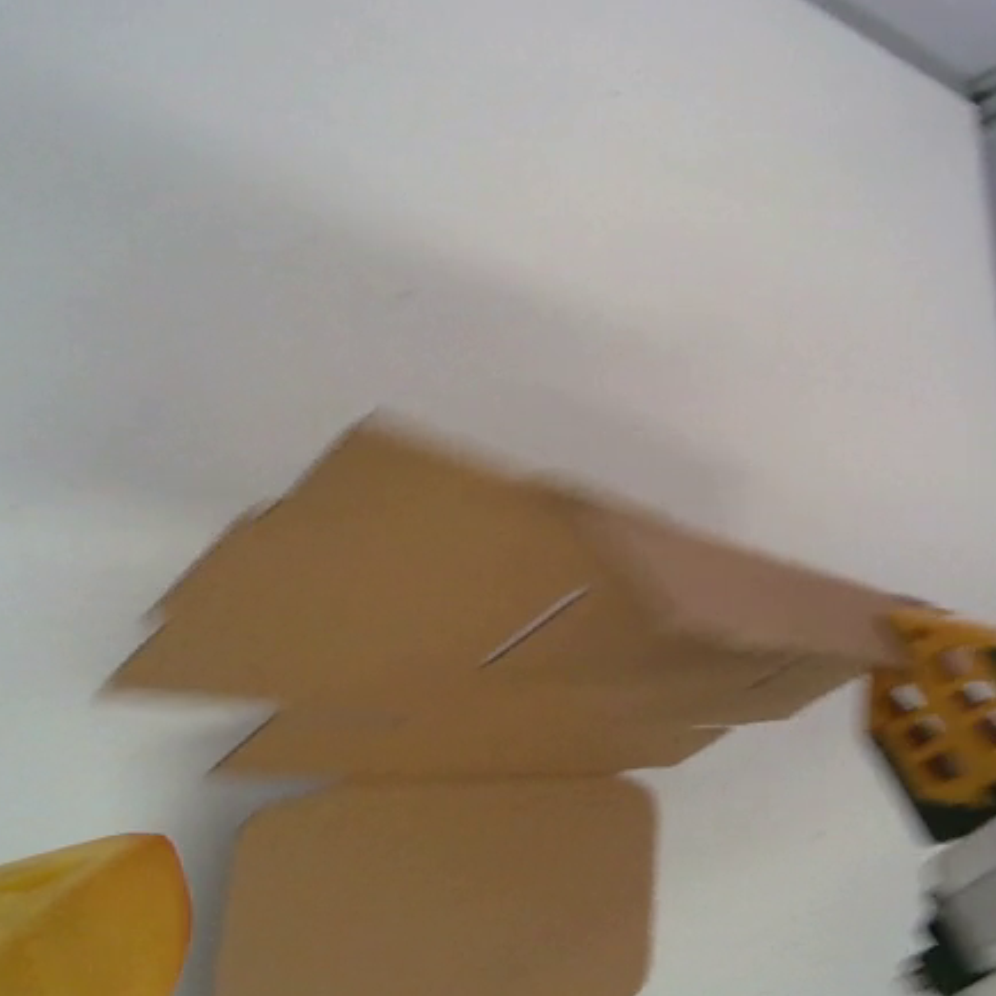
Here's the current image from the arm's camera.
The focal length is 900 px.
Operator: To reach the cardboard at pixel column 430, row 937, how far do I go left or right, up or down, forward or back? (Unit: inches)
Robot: 3.1 inches left; 7.8 inches down; 6.1 inches forward.
